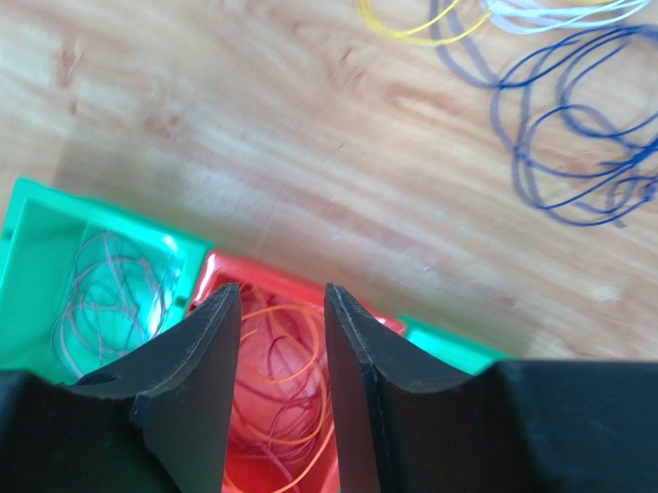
Need depth of the point at 151,373 from the camera. Give it in centimetres. Return JSON.
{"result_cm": 7.5}
how far apart the point at 306,74 and the point at 449,58
Give it in centimetres. Return JSON.
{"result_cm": 10.0}
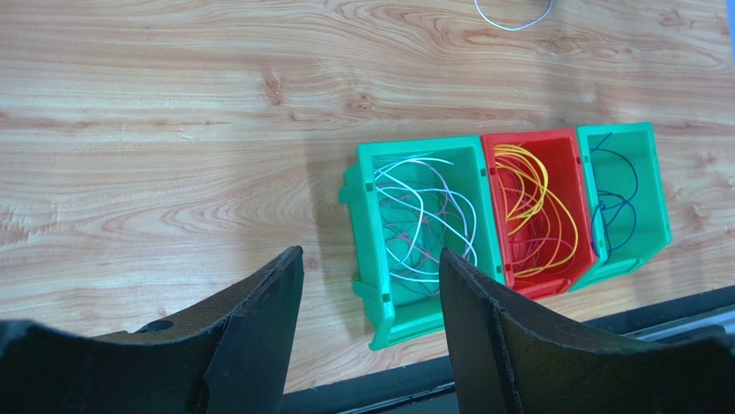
Need depth of the point at 367,291 from the camera. Give it in centimetres. Return JSON.
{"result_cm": 33.0}
how far apart the point at 526,334 and the point at 309,283
Give it in centimetres. Return JSON.
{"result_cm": 30.4}
